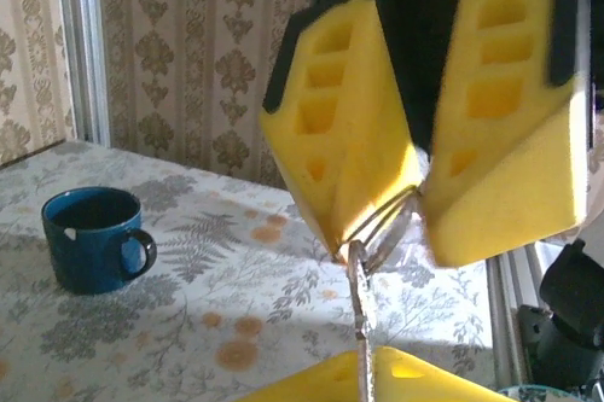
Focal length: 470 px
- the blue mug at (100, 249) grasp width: 88 millimetres
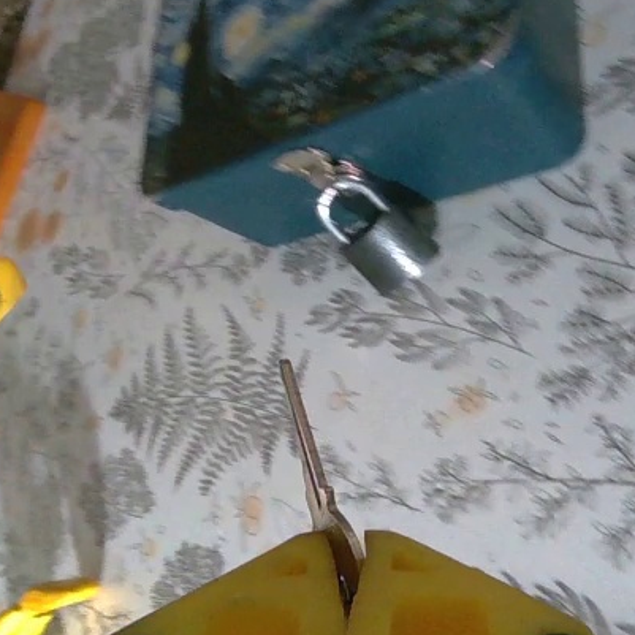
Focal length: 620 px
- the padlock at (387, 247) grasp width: 28 millimetres
